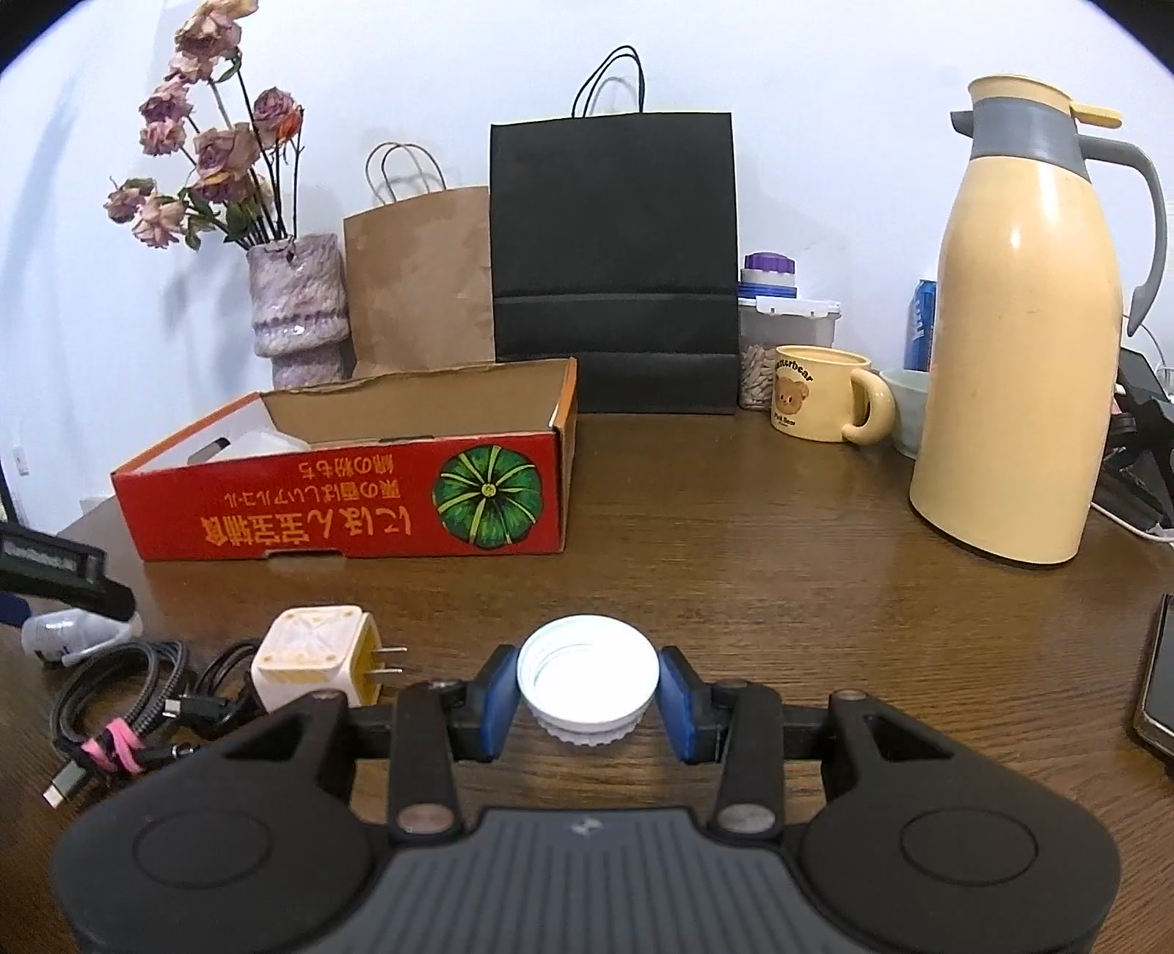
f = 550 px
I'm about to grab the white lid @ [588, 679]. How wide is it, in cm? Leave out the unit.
3.5
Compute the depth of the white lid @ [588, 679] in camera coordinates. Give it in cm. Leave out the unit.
13.5
